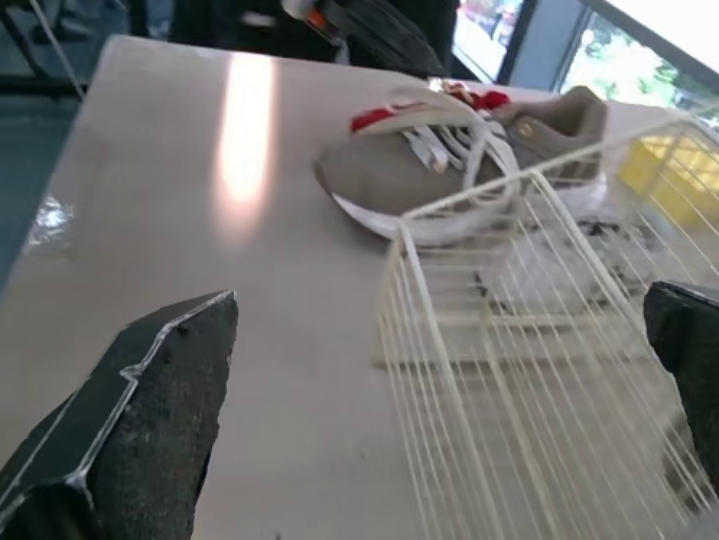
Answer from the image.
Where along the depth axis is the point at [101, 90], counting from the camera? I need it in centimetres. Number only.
54.0
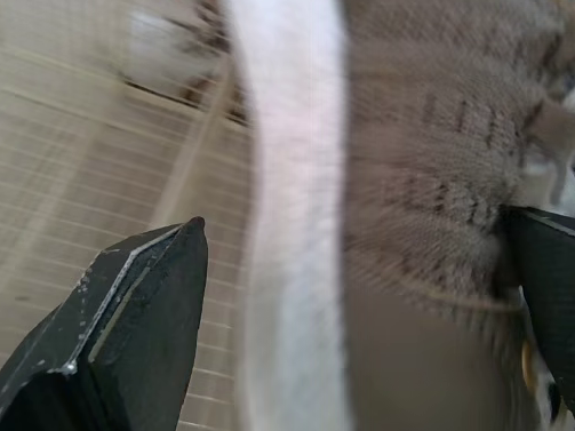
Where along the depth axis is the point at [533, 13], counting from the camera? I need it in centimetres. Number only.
10.0
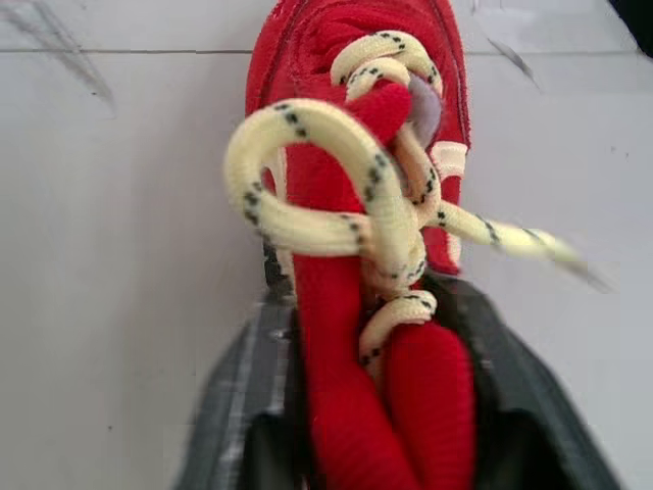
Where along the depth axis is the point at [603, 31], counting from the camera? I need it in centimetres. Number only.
18.9
